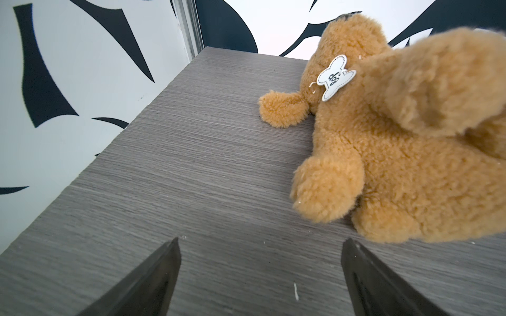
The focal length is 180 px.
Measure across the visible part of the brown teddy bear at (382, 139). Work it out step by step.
Physical size ≈ 19.3 cm
Edge pixels: (382, 31), (382, 243)
Apparent size = 243 − 31 = 212 px
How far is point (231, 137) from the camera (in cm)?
23.8
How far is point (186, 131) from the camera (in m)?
0.251
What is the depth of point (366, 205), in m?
0.144
